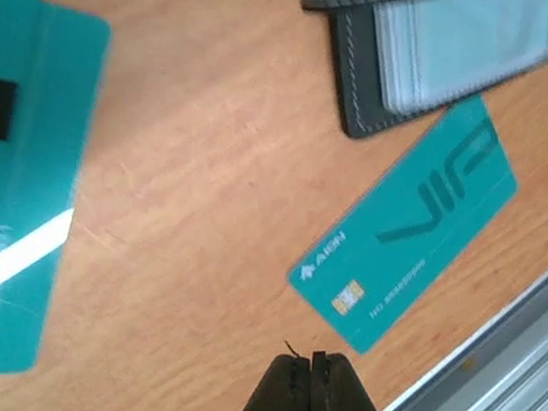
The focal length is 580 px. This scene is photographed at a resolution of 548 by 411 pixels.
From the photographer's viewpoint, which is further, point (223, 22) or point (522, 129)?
point (522, 129)

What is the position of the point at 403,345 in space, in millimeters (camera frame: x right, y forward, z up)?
(48, 213, -52)

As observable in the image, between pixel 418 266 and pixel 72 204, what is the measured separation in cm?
11.9

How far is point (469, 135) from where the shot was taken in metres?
0.184

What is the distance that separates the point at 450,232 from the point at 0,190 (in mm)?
143

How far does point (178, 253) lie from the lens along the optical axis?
0.149 metres

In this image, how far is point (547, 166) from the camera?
213 millimetres

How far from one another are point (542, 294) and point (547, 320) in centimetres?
1.4

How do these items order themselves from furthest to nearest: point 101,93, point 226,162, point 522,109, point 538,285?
1. point 538,285
2. point 522,109
3. point 226,162
4. point 101,93

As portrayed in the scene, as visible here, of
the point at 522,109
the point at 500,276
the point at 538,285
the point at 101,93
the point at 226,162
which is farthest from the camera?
the point at 538,285

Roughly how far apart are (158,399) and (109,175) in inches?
2.78

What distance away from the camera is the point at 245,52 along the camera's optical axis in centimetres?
13.6

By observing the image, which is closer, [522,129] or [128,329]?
[128,329]

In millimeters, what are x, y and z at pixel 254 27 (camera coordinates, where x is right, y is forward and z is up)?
(-5, 134, 42)

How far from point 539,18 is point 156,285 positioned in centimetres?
13.4

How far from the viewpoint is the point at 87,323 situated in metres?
0.145

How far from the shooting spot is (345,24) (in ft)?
0.461

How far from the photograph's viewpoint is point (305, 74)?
0.146 meters

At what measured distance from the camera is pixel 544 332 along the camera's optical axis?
26.3cm

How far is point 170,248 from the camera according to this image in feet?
0.485

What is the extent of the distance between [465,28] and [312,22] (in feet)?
0.145

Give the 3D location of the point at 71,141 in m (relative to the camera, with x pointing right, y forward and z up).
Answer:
(-0.043, 0.125, 0.014)

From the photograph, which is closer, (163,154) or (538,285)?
(163,154)
